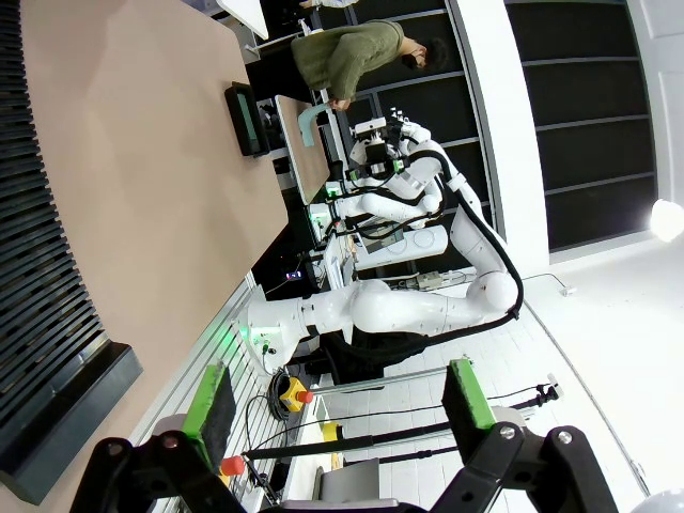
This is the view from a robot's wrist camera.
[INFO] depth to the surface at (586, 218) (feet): 15.6
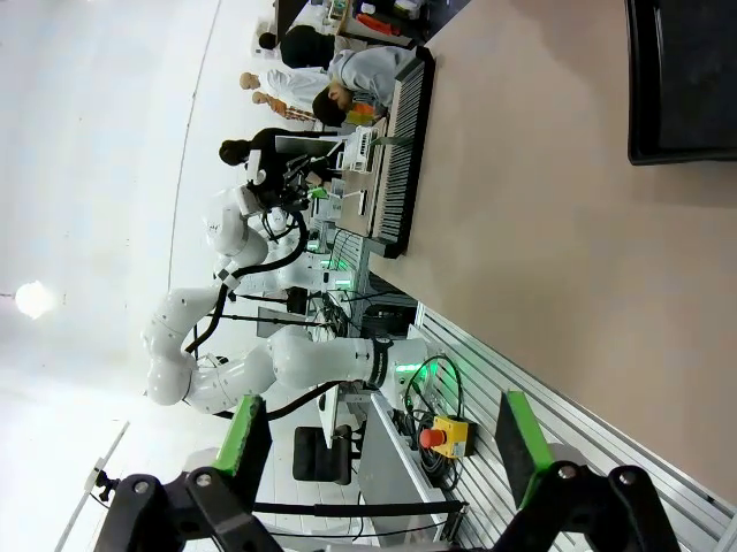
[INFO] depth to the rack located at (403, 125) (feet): 3.1
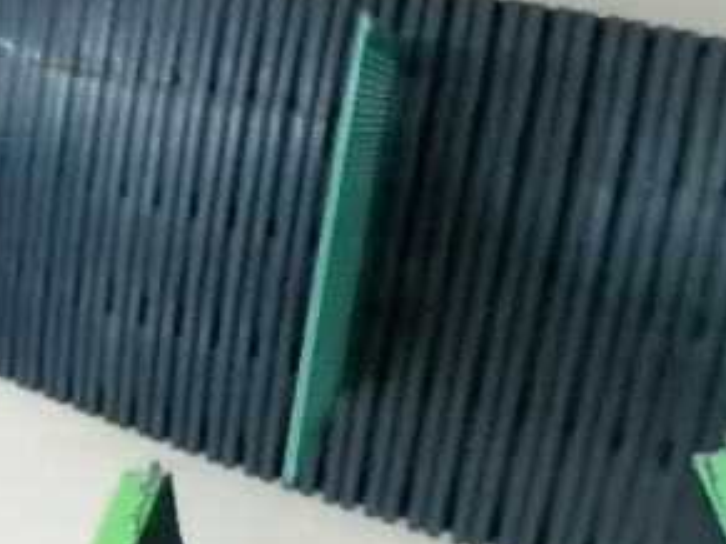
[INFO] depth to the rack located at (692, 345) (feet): 0.9
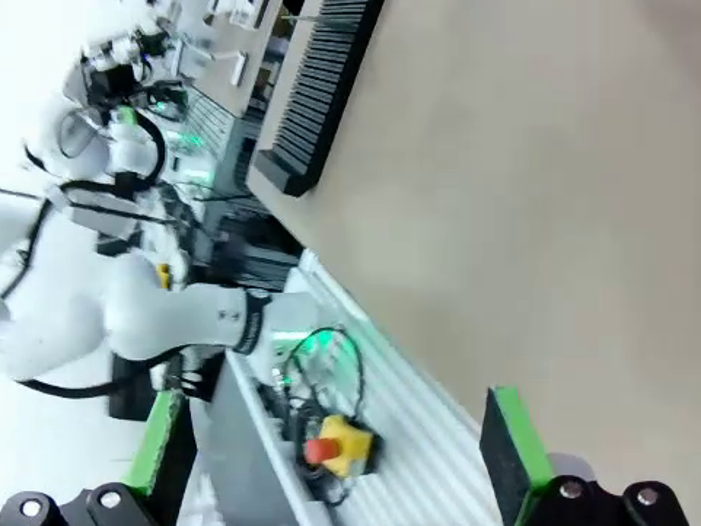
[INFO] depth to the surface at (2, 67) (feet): 11.9
